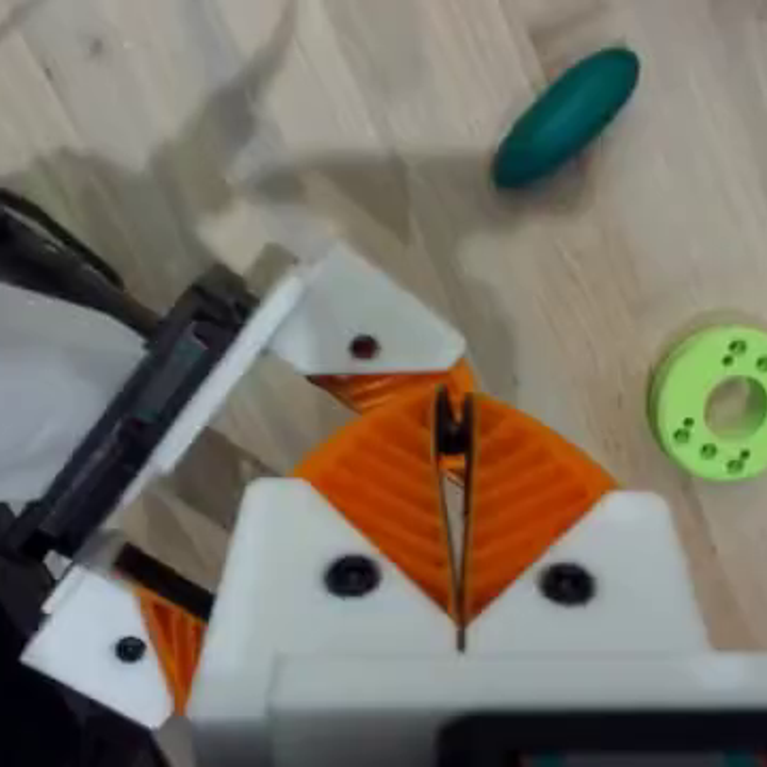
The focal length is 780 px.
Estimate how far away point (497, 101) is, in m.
0.40
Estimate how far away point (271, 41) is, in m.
0.39
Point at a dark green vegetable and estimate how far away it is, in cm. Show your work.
Position in the image: (563, 116)
Edge pixels: (496, 188), (632, 52)
Span in the image = √((632 - 496)² + (188 - 52)²) = 192 px
Actual span ≈ 9.2 cm
Distance = focal length · actual span / span in the image = 780 · 9.2 / 192 = 37.4 cm
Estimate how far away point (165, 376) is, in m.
0.22
